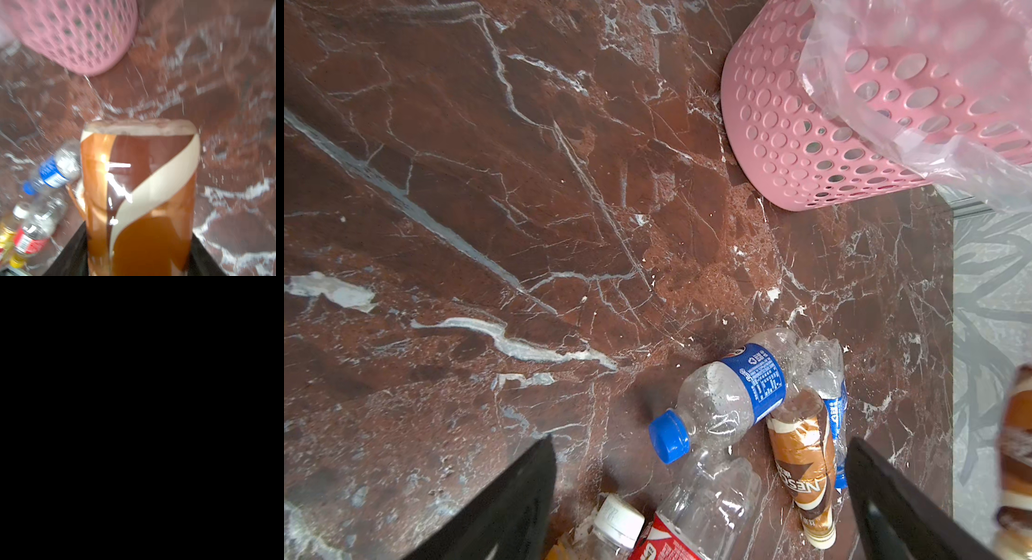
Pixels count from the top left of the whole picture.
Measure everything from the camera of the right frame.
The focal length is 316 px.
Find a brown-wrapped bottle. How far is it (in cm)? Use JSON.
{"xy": [801, 455], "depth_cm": 28.7}
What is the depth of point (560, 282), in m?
0.23
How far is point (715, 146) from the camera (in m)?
0.33
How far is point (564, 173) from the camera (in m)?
0.24
